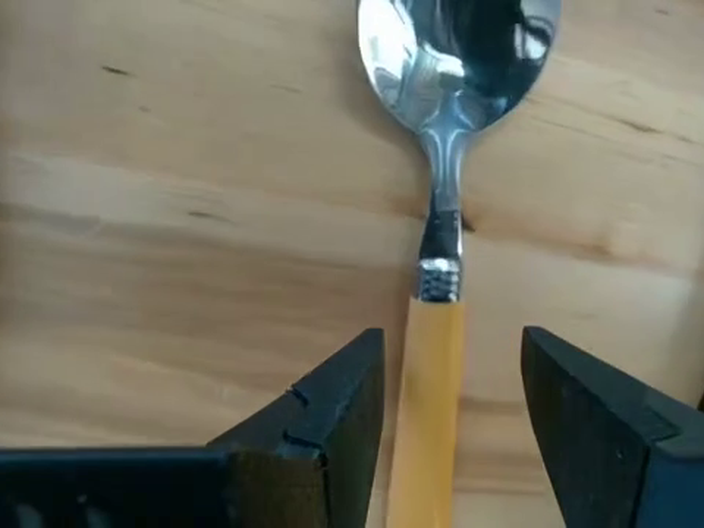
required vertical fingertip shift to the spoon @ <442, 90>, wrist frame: up: 2.2 inches
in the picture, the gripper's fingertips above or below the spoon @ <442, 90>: below
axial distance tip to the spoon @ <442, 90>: 0.6 inches
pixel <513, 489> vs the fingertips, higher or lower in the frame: lower
